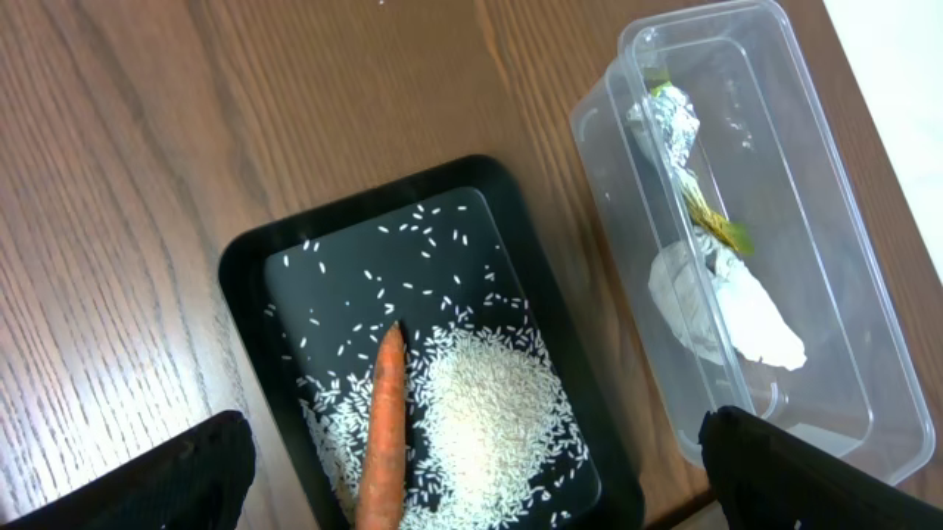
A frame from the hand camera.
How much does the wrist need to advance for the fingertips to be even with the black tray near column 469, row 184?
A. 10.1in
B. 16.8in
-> A
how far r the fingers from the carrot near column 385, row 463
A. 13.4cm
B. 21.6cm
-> B
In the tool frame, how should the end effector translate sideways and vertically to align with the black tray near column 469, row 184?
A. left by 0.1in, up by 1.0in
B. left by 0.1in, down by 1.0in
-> B
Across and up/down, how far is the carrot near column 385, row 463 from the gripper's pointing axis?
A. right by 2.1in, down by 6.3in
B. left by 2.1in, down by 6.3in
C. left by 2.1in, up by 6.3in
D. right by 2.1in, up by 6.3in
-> B
